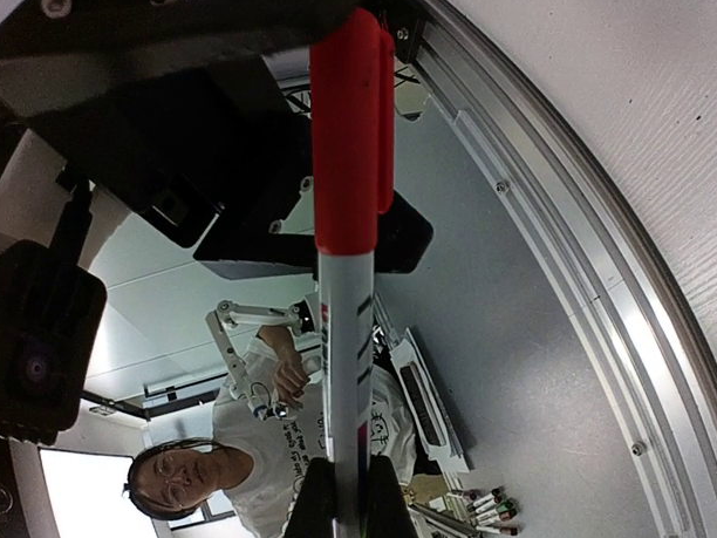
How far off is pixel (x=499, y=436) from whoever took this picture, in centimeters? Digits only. 44.8
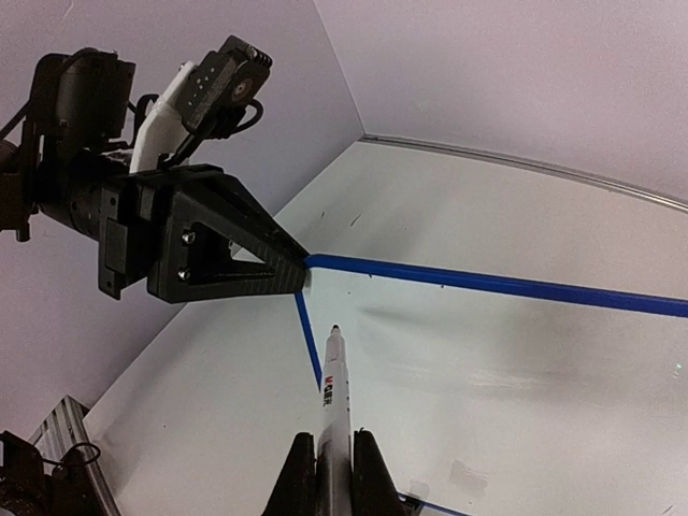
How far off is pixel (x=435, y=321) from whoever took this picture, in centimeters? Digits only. 16.7
